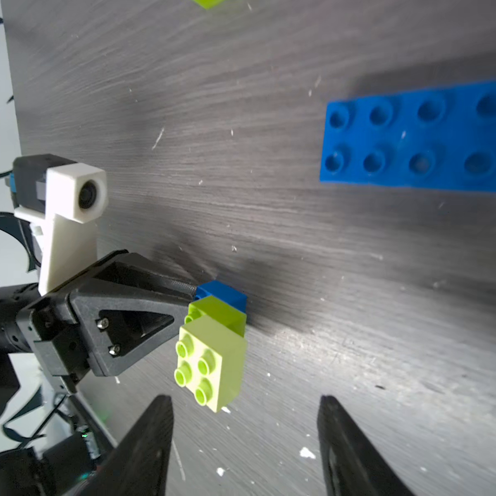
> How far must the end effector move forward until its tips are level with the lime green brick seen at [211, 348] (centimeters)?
It's 4.0 centimeters.
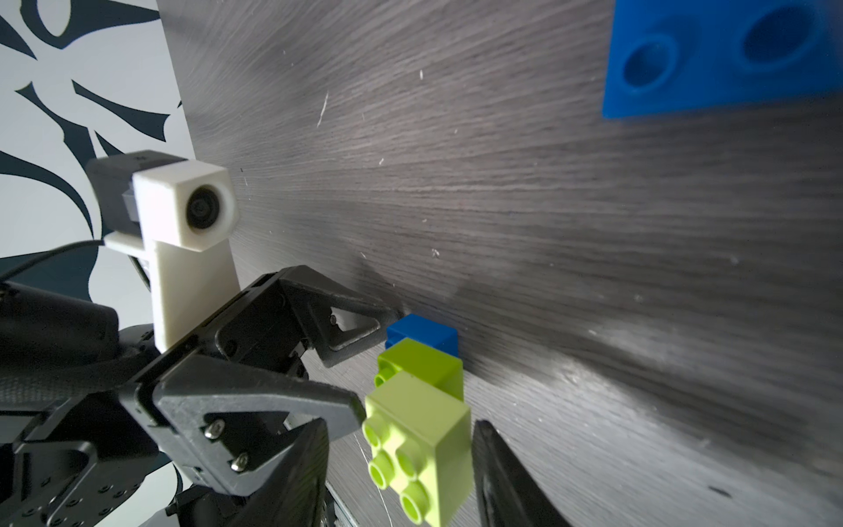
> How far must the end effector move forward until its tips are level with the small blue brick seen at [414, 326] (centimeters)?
It's 5.9 centimeters.
